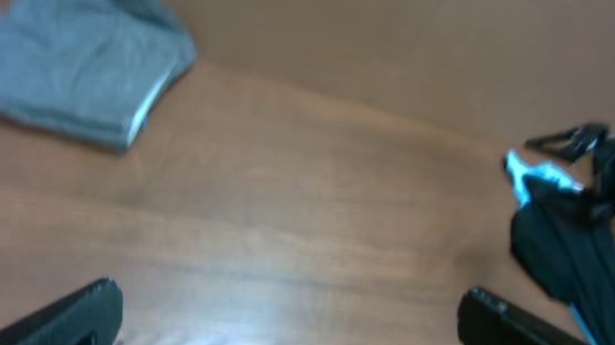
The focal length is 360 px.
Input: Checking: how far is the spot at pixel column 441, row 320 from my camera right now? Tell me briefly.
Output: The spot at pixel column 441, row 320 sits about 58.5 cm away.
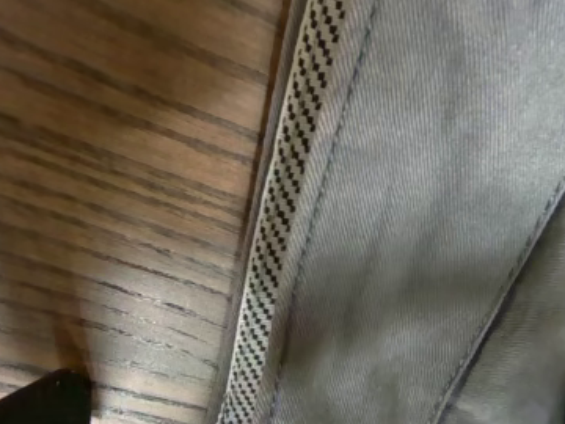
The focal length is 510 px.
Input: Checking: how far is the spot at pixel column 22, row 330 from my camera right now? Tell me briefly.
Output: The spot at pixel column 22, row 330 sits about 9.8 cm away.
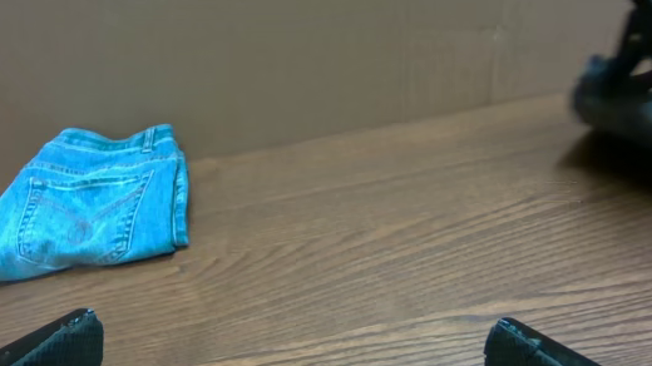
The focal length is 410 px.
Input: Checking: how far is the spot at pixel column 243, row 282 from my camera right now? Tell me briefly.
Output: The spot at pixel column 243, row 282 sits about 36.2 cm away.
